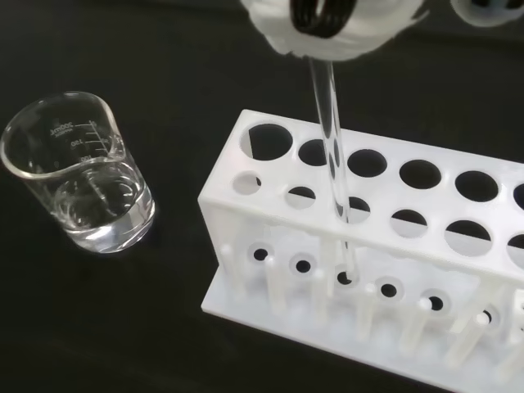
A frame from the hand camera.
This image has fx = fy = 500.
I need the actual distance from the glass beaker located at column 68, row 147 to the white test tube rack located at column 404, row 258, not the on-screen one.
24.2 centimetres
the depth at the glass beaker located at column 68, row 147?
34.8 centimetres
